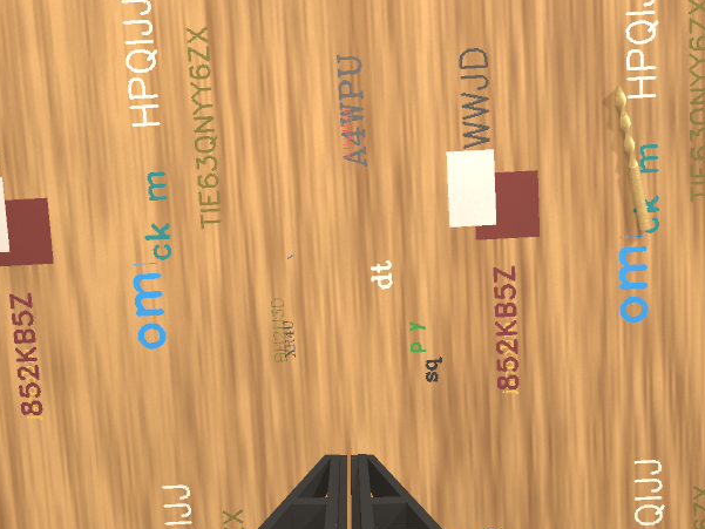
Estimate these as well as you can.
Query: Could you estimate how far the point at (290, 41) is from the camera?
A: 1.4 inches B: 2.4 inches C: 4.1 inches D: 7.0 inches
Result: D
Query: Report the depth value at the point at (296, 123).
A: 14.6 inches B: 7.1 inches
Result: B
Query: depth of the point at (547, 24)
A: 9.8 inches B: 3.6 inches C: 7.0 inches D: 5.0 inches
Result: C
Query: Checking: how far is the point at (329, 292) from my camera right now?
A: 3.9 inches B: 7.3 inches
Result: B
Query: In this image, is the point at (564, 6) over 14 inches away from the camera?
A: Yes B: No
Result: B
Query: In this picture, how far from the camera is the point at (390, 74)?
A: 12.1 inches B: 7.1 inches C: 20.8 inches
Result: B
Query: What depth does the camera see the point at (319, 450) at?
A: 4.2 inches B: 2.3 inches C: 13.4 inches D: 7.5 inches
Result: D
